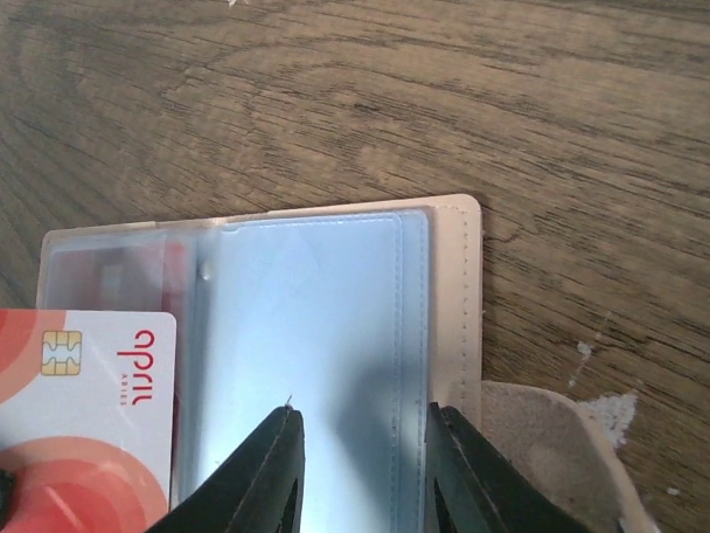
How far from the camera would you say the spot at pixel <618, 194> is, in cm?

about 9.3 cm

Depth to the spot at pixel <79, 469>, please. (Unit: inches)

about 4.4 in

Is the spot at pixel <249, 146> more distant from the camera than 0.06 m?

yes

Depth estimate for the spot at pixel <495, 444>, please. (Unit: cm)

about 9.6 cm

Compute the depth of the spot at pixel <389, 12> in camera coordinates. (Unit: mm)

about 125 mm

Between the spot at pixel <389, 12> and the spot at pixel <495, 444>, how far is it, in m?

about 0.113 m

